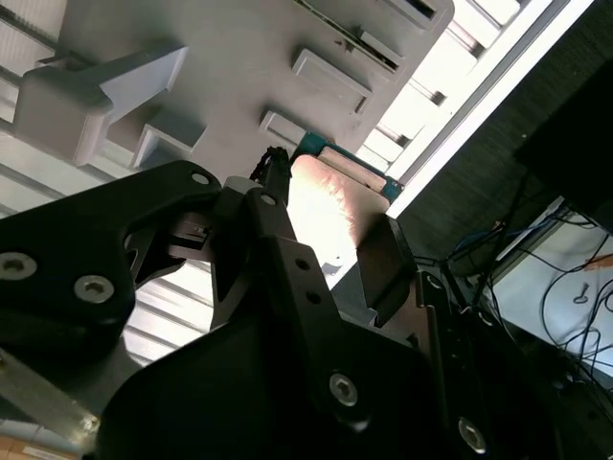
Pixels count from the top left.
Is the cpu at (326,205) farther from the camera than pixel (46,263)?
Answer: Yes
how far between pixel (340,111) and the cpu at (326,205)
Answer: I get 145 mm.
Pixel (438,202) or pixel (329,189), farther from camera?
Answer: Pixel (438,202) lies farther out.
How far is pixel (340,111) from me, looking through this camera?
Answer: Looks like 277 mm.
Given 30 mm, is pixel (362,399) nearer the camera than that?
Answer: No
